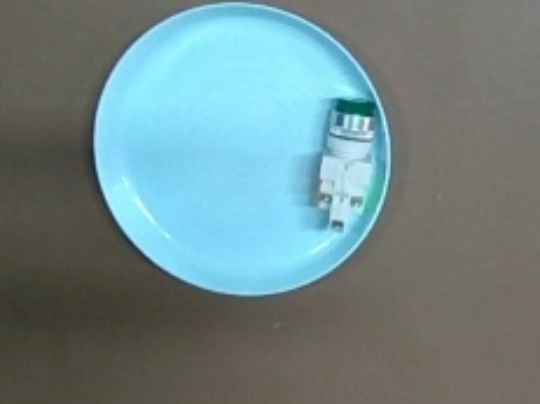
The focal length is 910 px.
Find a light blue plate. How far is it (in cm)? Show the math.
Position in the image: (211, 122)
Opposite edges: (94, 149), (389, 149)
Apparent span = 389 - 94 = 295 px
Real span: about 18.4 cm
Distance from the camera = focal length * real span / apparent span = 910 * 18.4 / 295 = 56.8 cm
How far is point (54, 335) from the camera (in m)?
0.619
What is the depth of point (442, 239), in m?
0.598
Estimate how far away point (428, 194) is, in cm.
58.9
